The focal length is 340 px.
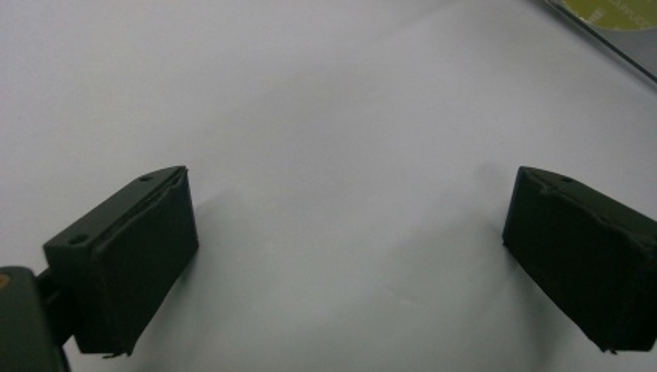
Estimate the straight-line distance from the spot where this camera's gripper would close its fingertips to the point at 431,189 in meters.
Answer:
0.023

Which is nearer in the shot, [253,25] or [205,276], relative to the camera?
[205,276]

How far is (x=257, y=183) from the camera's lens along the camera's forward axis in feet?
0.355

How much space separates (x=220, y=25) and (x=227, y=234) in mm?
86

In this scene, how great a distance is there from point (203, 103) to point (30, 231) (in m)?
0.066

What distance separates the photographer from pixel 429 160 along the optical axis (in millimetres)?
111

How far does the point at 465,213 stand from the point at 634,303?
0.050m

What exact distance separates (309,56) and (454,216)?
79mm

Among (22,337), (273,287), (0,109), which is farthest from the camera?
(0,109)

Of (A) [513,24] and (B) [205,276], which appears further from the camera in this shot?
(A) [513,24]

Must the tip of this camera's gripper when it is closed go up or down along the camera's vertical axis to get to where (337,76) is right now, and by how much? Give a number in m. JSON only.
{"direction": "up", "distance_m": 0.042}

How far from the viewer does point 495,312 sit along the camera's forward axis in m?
0.093

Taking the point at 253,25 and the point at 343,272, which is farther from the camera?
the point at 253,25

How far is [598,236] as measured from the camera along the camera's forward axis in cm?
6.0

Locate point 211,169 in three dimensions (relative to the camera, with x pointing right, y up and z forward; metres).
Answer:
(-0.038, 0.005, 0.110)

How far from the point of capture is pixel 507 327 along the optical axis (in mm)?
91

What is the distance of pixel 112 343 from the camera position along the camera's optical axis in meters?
0.059

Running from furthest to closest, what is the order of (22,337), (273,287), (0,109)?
(0,109) → (273,287) → (22,337)

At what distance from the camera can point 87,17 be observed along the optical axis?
136 millimetres

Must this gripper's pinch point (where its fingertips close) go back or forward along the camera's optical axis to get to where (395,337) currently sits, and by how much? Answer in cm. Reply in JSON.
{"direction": "back", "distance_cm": 2.1}

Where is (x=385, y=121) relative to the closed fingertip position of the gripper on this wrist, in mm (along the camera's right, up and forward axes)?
(10, 24, 5)

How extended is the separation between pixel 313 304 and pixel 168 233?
4.3 centimetres

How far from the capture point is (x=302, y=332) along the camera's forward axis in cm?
9.2

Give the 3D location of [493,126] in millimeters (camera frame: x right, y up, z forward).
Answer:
(57, 21, 116)

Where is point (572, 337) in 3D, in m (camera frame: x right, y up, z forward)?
(0.061, -0.038, 0.083)

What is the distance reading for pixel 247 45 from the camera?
0.426 feet
